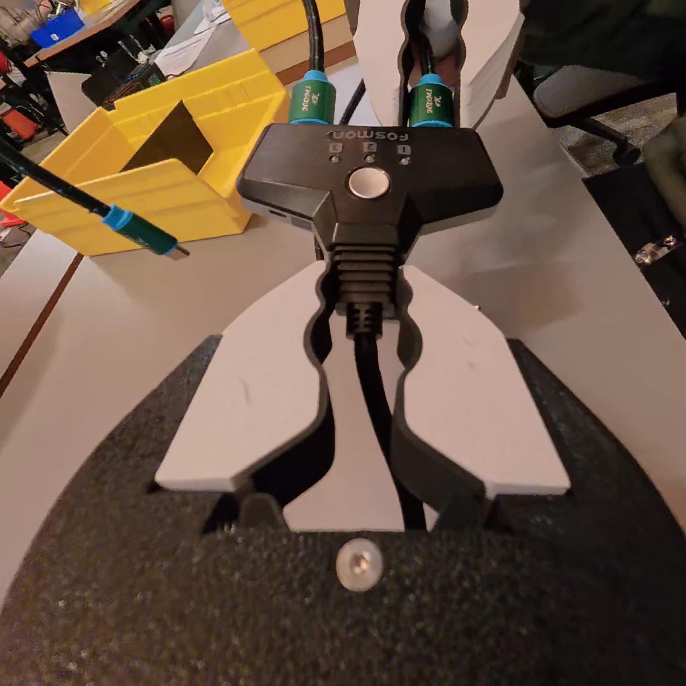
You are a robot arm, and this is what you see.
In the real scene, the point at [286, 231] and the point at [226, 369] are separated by 0.325 meters, point to point.
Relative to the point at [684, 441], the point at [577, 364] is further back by 0.035 meters.
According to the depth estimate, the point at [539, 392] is 0.078 meters from the camera.
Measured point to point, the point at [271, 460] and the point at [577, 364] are 0.204 meters apart.
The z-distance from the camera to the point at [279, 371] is 0.085 meters.
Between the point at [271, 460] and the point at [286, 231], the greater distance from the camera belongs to the point at [286, 231].
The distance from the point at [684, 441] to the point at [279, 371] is 0.201 meters.
